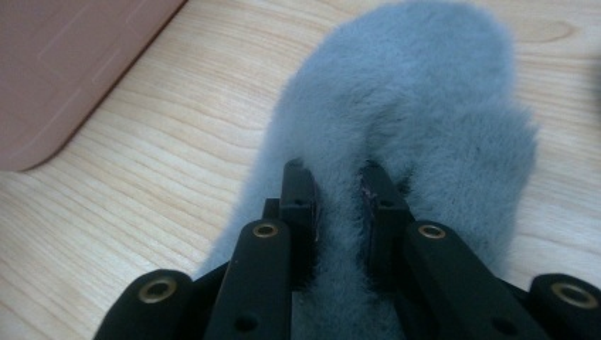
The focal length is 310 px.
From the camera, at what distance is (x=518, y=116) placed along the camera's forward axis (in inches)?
4.05

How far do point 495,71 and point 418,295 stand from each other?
0.299 feet

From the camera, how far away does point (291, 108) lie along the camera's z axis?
11.2cm

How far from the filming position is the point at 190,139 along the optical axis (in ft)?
0.51

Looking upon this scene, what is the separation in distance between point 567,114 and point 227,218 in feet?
0.47

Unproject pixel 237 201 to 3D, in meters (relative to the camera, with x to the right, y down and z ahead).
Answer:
(-0.027, 0.014, 0.135)

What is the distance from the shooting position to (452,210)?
0.09 m

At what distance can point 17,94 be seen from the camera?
14.2cm

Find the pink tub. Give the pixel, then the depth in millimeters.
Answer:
[70, 64], 157 millimeters

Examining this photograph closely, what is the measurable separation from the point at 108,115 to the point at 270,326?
17.6cm

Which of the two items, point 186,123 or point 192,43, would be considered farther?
point 192,43

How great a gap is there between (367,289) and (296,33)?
14.2 centimetres

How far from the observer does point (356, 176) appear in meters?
0.10

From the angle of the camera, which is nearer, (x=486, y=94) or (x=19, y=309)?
(x=486, y=94)

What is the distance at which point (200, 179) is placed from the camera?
144 mm

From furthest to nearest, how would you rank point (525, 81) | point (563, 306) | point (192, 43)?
point (192, 43)
point (525, 81)
point (563, 306)

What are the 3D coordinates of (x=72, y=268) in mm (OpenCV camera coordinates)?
(-102, 44, 138)

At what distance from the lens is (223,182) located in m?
0.14
